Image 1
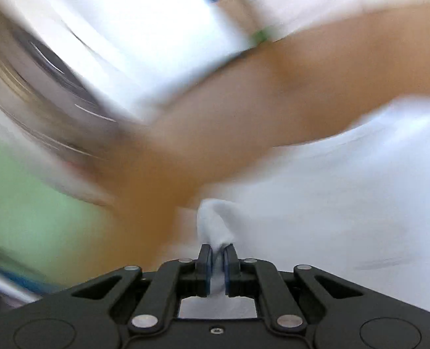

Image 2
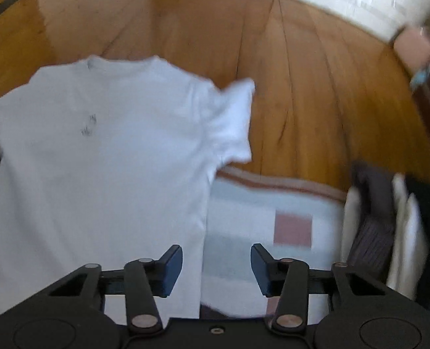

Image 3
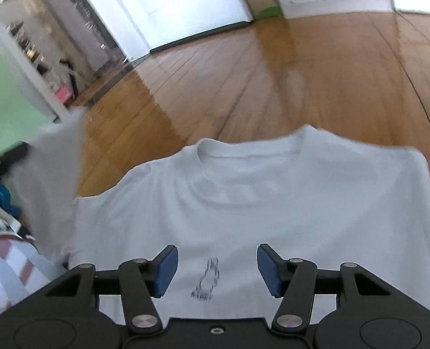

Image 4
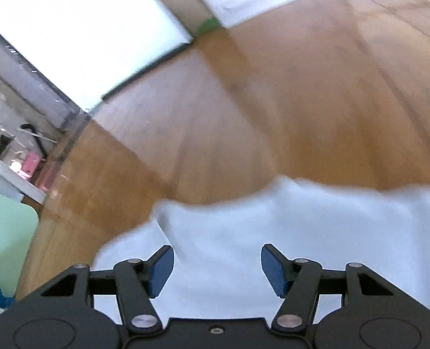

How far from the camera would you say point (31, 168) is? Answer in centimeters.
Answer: 168.1
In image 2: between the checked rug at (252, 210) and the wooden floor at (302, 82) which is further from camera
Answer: wooden floor
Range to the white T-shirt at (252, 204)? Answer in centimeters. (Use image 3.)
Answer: 22.5
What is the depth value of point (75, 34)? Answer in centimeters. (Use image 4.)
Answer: 91.8
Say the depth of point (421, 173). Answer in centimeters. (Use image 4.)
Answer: 16.8
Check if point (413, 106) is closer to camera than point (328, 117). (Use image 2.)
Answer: Nope.
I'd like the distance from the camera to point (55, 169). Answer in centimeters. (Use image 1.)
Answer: 79.6
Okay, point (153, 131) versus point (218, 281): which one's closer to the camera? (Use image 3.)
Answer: point (218, 281)
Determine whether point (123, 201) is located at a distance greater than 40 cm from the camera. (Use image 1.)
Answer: Yep.
